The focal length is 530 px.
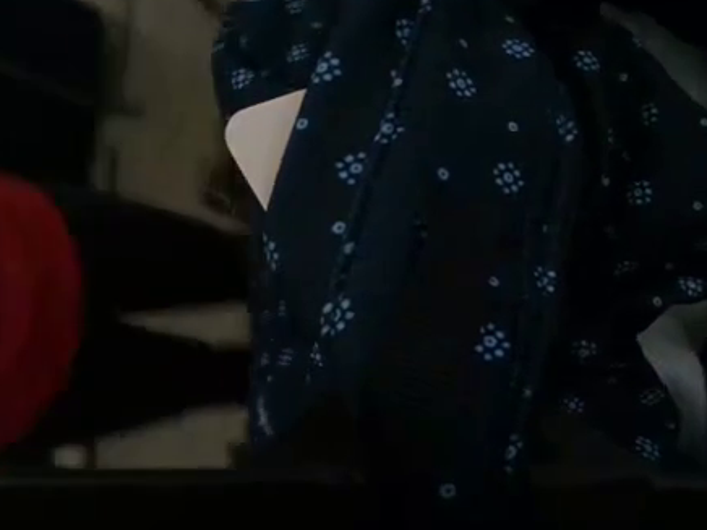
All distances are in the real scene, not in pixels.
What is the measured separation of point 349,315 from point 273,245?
28 mm

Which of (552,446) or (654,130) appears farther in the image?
(654,130)

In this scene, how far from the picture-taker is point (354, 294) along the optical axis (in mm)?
96

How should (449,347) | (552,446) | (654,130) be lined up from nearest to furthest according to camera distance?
(552,446), (449,347), (654,130)

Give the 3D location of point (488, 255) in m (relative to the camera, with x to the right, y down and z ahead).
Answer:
(0.026, -0.002, 0.100)

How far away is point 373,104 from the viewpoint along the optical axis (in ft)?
0.37

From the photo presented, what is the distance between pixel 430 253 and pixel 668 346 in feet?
0.47

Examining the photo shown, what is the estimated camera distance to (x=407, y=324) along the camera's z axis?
9.4cm

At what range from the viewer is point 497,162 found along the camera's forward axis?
0.353 ft

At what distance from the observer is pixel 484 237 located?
0.331ft

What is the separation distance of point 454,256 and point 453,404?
28 millimetres

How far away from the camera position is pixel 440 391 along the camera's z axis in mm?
89

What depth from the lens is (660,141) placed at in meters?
0.17

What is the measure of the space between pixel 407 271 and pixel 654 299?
0.12 m

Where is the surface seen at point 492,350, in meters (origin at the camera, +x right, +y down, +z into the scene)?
(0.024, 0.015, 0.091)

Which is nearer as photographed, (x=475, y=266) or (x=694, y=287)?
(x=475, y=266)

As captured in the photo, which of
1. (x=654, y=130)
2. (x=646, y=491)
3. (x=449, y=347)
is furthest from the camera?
(x=654, y=130)

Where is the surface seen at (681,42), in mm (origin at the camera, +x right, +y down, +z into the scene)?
(130, -88, 207)

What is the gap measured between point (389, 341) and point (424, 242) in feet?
0.07

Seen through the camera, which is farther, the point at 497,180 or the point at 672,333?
the point at 672,333

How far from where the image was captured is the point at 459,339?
0.09 metres

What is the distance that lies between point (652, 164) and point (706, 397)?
9.2 centimetres

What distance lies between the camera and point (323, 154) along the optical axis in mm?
113
